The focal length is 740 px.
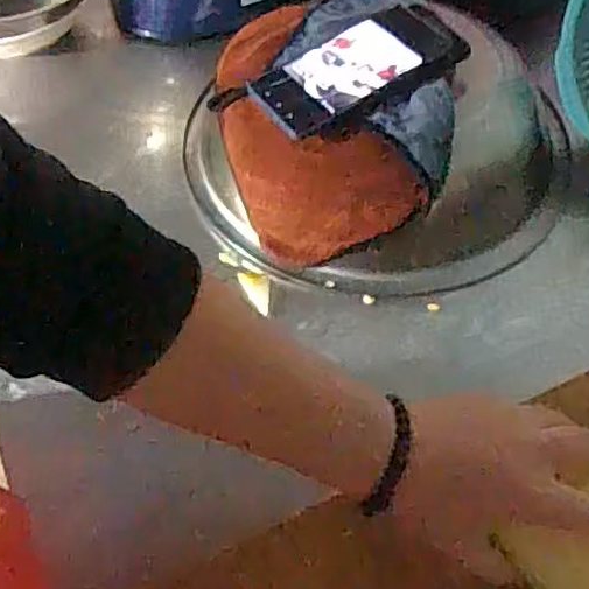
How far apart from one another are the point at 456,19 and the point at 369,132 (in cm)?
16.2

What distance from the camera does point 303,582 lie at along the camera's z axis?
48.9 cm

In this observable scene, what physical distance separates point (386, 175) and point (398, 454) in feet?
0.761

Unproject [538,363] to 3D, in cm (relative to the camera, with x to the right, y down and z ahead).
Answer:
(18.3, 4.4, 60.4)

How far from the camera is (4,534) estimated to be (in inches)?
10.12

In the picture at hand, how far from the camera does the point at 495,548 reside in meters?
0.476

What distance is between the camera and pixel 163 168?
30.50 inches

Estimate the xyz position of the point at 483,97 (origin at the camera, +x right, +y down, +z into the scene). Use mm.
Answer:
(165, -177, 642)

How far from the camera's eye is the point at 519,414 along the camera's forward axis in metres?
0.477

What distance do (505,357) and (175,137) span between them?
15.31 inches

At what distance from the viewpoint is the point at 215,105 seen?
64.3 cm

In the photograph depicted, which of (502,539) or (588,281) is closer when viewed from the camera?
(502,539)

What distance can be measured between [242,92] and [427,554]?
374 mm

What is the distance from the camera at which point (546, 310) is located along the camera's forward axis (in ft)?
2.056

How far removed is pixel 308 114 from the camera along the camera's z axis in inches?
23.39

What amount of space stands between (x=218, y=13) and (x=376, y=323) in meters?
0.434

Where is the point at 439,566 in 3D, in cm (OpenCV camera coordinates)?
(8.1, 14.8, 48.1)

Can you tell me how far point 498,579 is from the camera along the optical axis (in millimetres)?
474

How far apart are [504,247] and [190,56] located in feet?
1.490
